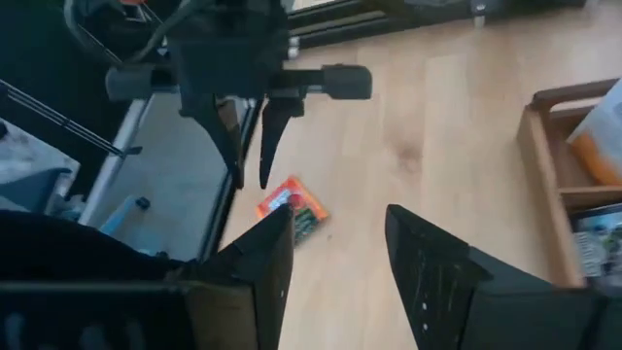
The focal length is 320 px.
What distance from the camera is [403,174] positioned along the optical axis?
34.2 centimetres

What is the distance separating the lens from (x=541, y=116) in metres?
0.278

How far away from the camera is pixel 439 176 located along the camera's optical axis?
0.325 metres

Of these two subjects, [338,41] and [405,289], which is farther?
[338,41]

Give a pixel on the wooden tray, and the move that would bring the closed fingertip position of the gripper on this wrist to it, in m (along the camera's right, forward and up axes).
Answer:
[544,175], offset (0.171, 0.134, 0.017)

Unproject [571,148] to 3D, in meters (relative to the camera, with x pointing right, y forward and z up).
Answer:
(0.234, 0.280, 0.023)

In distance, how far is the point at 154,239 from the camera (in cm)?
158.1

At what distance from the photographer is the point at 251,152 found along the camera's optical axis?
1.467 ft

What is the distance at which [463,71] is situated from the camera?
37.2 centimetres

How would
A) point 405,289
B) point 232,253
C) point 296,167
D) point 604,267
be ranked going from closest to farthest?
point 232,253, point 405,289, point 604,267, point 296,167

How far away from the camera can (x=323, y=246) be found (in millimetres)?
340

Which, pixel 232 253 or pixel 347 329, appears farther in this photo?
pixel 347 329

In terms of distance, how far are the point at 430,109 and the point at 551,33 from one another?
6.06 inches

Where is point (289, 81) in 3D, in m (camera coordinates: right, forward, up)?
(-0.015, 0.228, 0.067)

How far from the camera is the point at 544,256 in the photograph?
0.838ft

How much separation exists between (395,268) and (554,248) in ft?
0.679

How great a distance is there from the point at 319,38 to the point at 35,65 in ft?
6.361

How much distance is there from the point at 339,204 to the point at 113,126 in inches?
87.03
